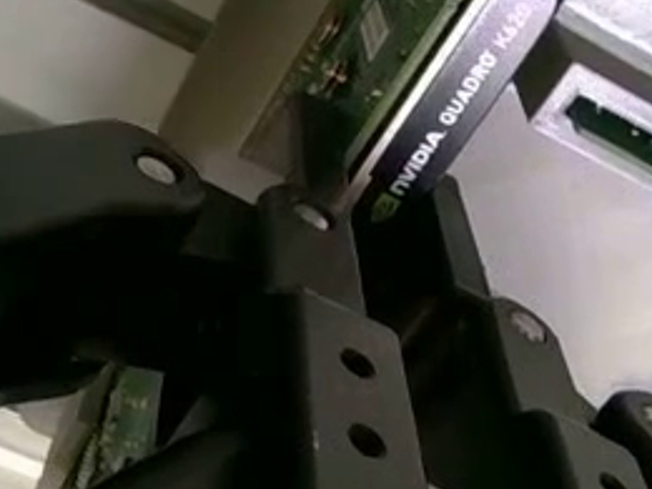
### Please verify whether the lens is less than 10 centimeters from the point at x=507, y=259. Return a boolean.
false

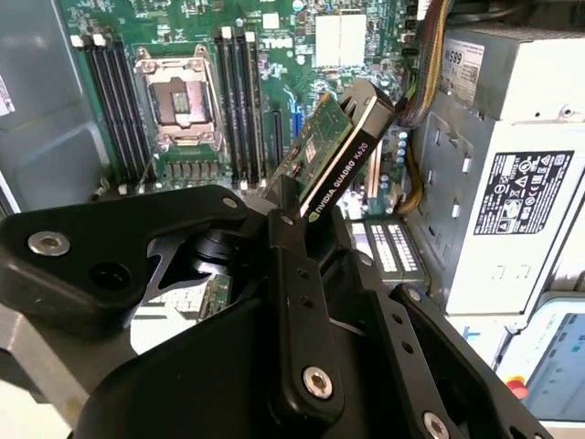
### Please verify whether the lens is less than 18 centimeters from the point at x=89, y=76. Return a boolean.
false

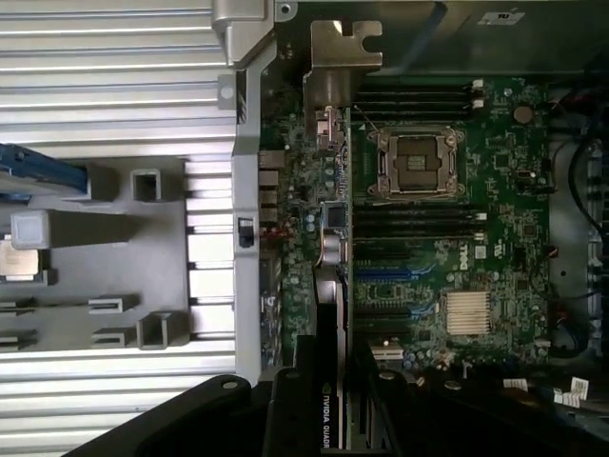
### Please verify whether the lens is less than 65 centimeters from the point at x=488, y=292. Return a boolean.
true

